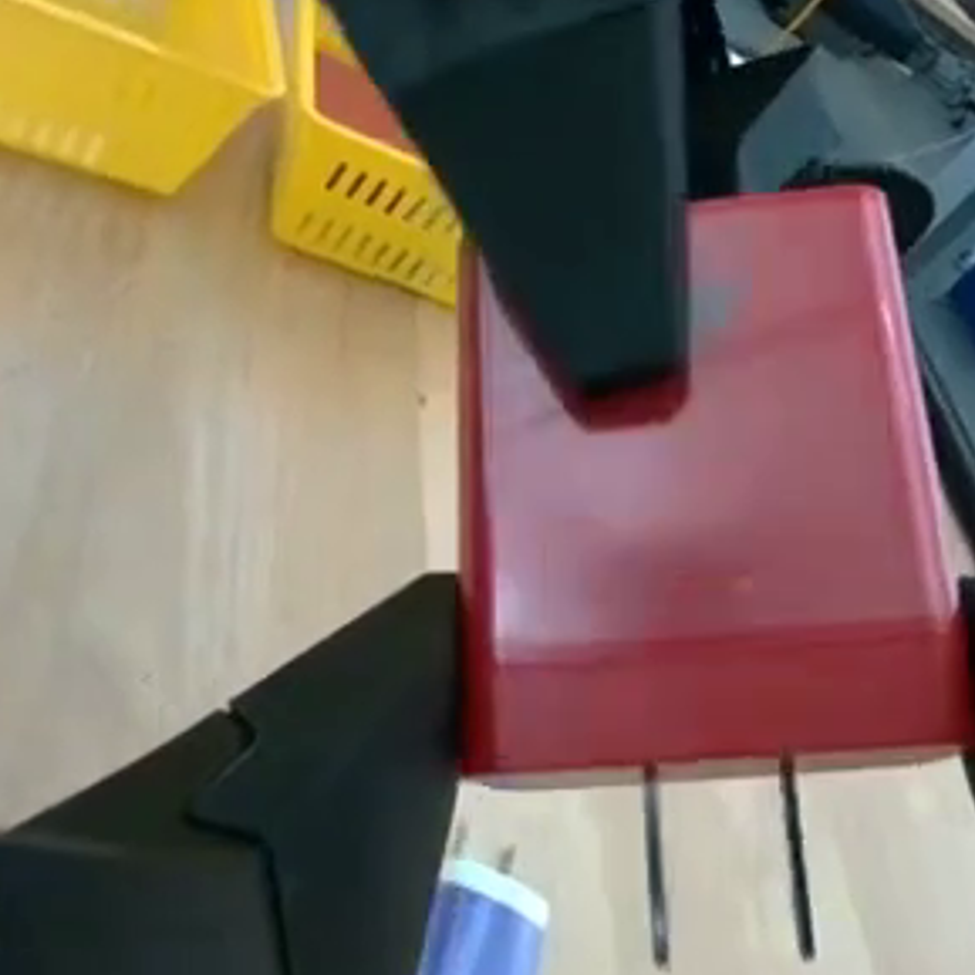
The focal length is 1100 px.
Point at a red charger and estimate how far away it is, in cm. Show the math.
Pixel: (706, 541)
Endpoints: (694, 207), (720, 760)
Size in pixels = √((720 − 694)² + (760 − 207)²) = 554 px
Physical size ≈ 5.1 cm
Depth = focal length × physical size ÷ size in pixels = 1100 × 5.1 ÷ 554 = 10.1 cm
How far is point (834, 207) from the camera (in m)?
0.106
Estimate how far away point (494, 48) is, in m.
0.100
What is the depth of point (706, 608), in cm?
9.3
